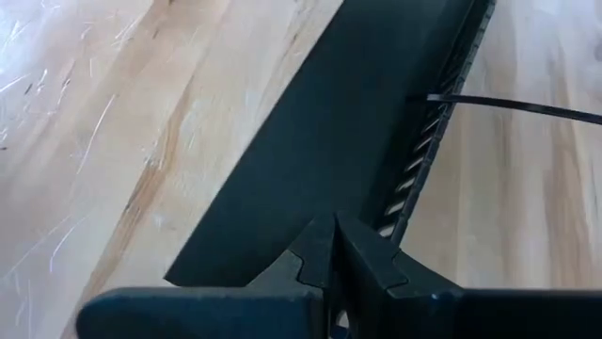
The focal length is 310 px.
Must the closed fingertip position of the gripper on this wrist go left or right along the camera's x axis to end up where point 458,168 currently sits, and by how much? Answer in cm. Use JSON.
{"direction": "right", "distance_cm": 9.1}

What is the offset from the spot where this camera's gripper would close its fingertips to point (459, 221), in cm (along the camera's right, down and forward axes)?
(8.5, 1.1, 7.4)

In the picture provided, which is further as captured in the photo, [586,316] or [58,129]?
[58,129]

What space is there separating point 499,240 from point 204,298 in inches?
7.93

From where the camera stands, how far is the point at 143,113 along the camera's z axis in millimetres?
170

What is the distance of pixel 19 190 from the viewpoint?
14.5 centimetres

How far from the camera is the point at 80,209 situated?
14.7 centimetres

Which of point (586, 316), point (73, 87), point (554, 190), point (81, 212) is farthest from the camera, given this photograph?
point (554, 190)

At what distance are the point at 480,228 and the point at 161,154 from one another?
19.1cm

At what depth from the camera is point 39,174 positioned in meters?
0.149

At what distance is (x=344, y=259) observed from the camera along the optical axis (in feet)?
0.285

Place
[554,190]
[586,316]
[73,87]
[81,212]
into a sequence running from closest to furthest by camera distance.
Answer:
[586,316], [81,212], [73,87], [554,190]

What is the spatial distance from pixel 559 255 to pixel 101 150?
0.276 m

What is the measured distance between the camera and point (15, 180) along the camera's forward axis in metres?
0.146

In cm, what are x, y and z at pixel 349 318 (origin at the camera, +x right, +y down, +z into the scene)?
(1.3, 4.1, 8.6)

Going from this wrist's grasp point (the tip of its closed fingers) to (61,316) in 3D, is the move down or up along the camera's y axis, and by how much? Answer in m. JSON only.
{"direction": "down", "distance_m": 0.043}

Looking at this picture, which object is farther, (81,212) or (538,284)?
(538,284)

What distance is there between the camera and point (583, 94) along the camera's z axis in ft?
0.801

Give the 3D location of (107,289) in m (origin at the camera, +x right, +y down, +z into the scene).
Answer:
(-0.089, 0.053, 0.137)

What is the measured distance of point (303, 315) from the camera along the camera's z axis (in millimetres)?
35

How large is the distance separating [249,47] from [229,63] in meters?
0.019

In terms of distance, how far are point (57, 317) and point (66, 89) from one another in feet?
0.386

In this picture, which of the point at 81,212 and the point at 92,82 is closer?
the point at 81,212

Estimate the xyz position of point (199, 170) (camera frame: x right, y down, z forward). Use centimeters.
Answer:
(-5.6, -0.1, 16.4)

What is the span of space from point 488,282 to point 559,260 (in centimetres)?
5.5

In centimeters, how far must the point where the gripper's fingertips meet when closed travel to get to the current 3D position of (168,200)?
9.1

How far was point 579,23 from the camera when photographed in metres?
0.278
